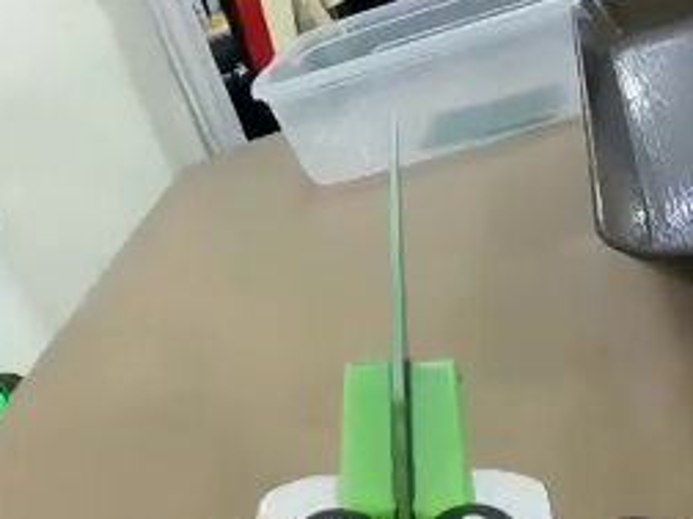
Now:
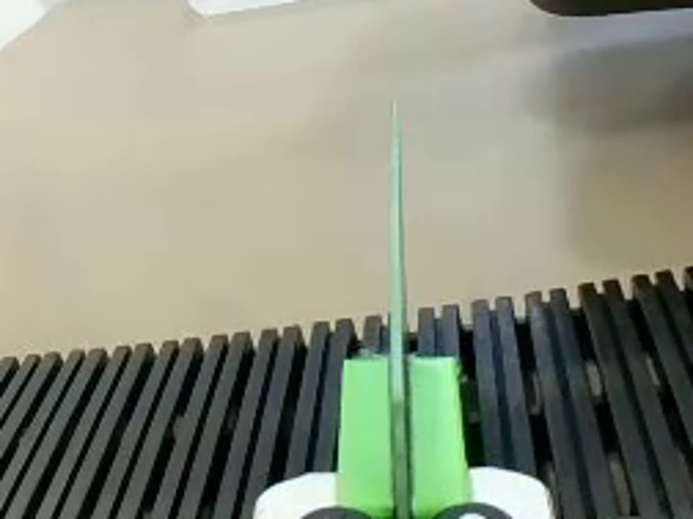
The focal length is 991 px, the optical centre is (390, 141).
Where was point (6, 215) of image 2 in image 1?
[172, 440]
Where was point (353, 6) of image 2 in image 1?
[465, 168]
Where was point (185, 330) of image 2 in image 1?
out of view
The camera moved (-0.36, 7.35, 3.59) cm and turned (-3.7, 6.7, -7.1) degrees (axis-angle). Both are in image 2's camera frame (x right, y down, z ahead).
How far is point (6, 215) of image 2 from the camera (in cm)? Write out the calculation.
Match in image 1: (172, 440)
Lens distortion: too large to triangulate
Estimated depth ≈ 47.3 cm
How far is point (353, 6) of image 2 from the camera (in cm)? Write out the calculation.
Match in image 1: (465, 168)
Lens distortion: small
With the camera's turn undone = (465, 168) rotated by (3.7, -6.7, 7.1) degrees = (349, 106)
Parallax in y = 106 - 6 = 100 px
Pixels from centre = 106 - 141 = -35 px
Depth = (focal length × move down - pixels from centre × move ahead) / parallax = (991 × 7.35 - (-35) × 3.59) / 100 = (7283.85 - (-125.65)) / 100 = 7409.5 / 100 = 74.1 cm
